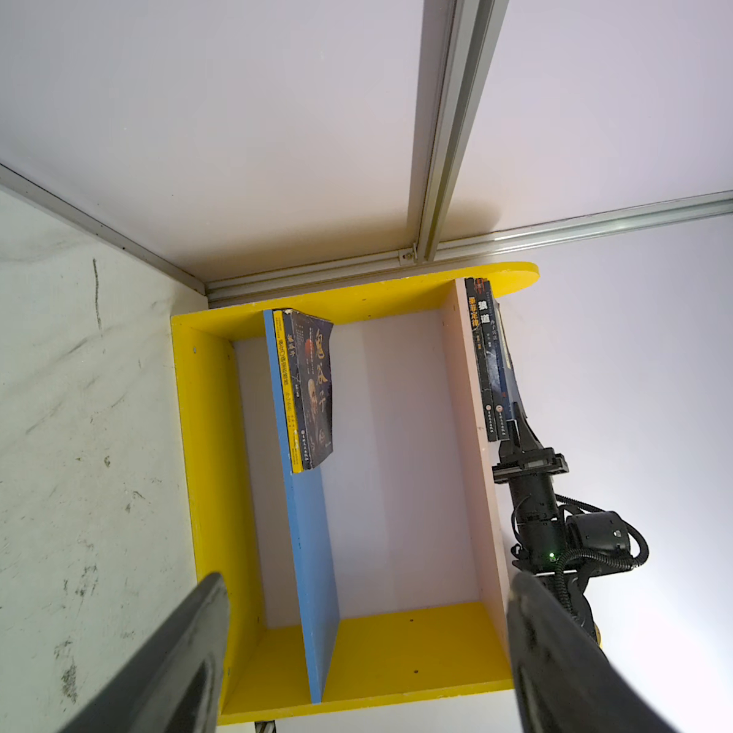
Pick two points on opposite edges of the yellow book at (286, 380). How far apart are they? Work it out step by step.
True span ≈ 20.8 cm
Edges: (278, 311), (297, 472)
Span in the image = √((297 - 278)² + (472 - 311)²) = 162 px
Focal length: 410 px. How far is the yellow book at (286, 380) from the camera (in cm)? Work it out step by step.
Depth = focal length × true span / span in the image = 410 × 20.8 / 162 = 52.6 cm
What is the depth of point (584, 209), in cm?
69.1
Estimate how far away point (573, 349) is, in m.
0.741
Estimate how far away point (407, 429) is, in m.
0.751
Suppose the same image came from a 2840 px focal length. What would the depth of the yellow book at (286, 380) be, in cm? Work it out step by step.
Depth = focal length × true span / span in the image = 2840 × 20.8 / 162 = 364.6 cm
